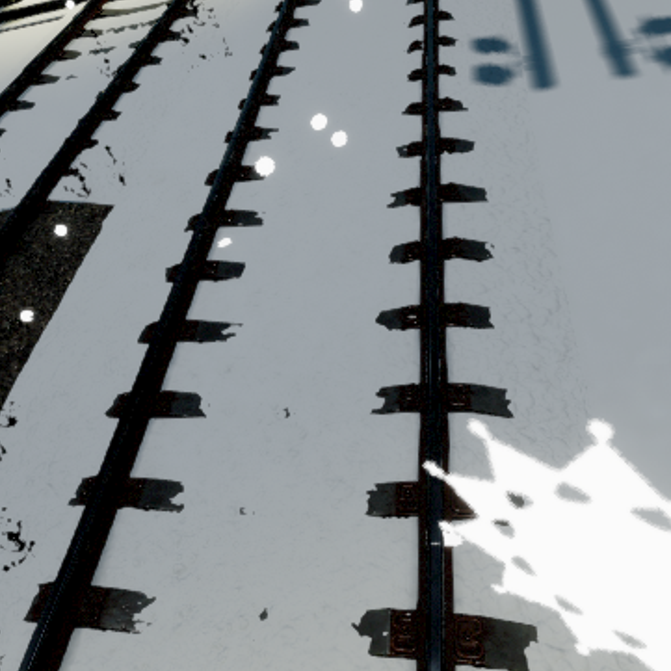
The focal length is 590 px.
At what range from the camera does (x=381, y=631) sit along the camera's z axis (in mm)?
2881

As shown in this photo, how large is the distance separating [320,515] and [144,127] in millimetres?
6695

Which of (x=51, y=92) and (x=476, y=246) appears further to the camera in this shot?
(x=51, y=92)

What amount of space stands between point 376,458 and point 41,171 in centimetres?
595

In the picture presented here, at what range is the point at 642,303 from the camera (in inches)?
184

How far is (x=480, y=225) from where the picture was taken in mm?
5403

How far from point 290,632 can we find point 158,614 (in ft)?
2.57

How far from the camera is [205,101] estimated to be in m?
8.38

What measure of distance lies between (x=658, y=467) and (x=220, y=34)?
31.0ft

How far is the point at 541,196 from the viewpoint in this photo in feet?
18.8

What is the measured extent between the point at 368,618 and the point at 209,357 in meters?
2.42

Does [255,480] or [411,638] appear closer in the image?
[411,638]

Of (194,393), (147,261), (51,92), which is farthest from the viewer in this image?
(51,92)

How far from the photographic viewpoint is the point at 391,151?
6.48 meters

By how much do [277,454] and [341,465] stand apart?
0.44 metres

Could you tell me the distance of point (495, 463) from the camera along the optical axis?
0.30 m

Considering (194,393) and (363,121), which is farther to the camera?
(363,121)

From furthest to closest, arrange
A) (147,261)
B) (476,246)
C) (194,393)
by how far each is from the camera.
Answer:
(147,261) > (476,246) > (194,393)

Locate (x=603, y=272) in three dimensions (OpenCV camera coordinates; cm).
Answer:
(200, -43, 495)

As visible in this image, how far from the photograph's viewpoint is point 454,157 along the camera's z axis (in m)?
6.23

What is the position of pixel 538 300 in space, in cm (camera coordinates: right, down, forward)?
(146, -21, 471)

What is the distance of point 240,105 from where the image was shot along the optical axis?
7.87m

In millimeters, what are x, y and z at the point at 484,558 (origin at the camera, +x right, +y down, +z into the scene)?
(787, 1208, 3153)
